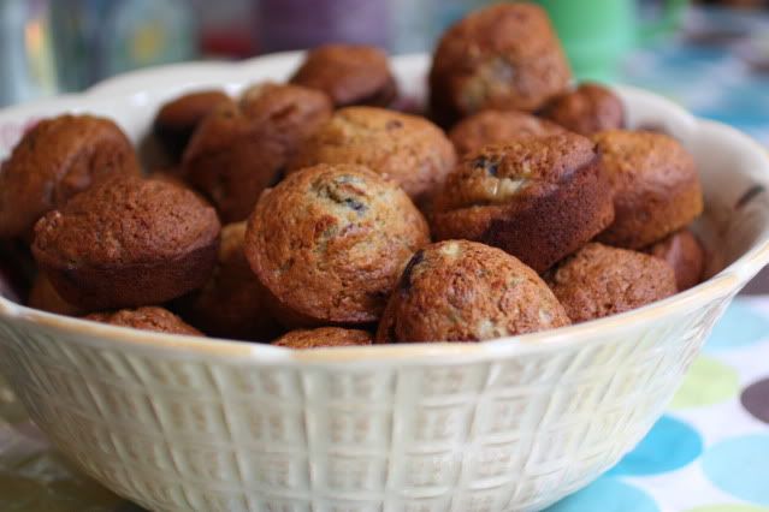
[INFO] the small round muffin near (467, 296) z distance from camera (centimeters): 36.4
